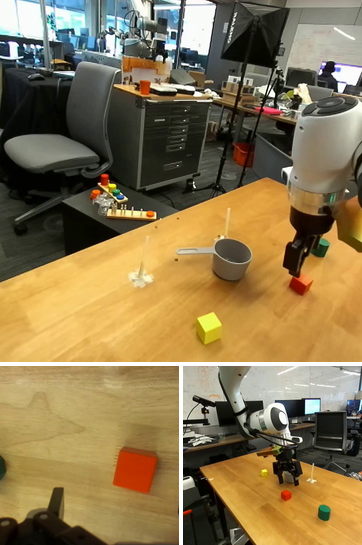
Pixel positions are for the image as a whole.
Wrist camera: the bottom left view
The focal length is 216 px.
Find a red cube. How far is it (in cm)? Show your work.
Pixel: (135, 471)
Edge pixels: (116, 464), (153, 473)
Apparent span = sqrt((153 - 116)**2 + (473 - 464)**2) = 38 px
Real span ~ 3.2 cm
Depth = focal length * real span / apparent span = 216 * 3.2 / 38 = 18.2 cm
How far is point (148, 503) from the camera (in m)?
0.219
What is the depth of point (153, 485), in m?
0.214
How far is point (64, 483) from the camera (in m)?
0.242
